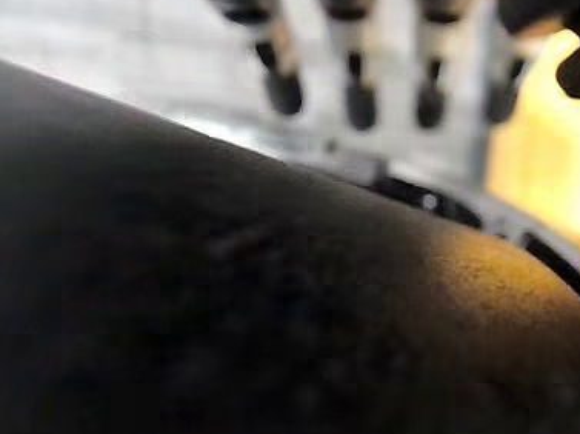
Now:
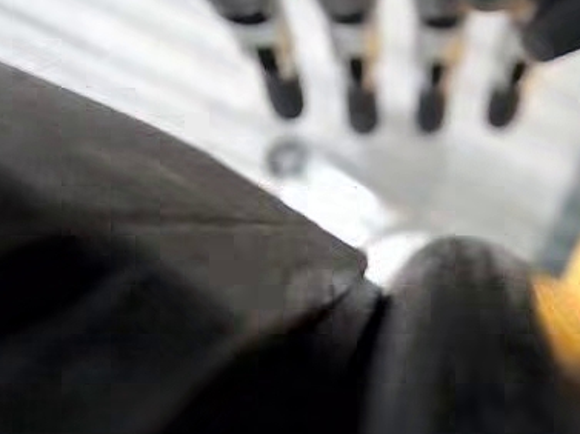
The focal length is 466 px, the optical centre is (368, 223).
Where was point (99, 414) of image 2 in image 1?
on the gripper
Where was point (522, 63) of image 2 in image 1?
on the gripper
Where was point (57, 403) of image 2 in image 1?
on the gripper
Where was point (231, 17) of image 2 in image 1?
on the gripper
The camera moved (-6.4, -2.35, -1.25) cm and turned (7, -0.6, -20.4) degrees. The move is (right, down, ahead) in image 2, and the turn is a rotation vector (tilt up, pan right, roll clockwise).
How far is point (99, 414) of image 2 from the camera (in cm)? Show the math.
Same point in image 1: it moves with the camera, so can't triangulate
Depth ~ 2.6 cm
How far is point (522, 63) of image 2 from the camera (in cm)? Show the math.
Same point in image 1: it moves with the camera, so can't triangulate
Depth ~ 13.9 cm
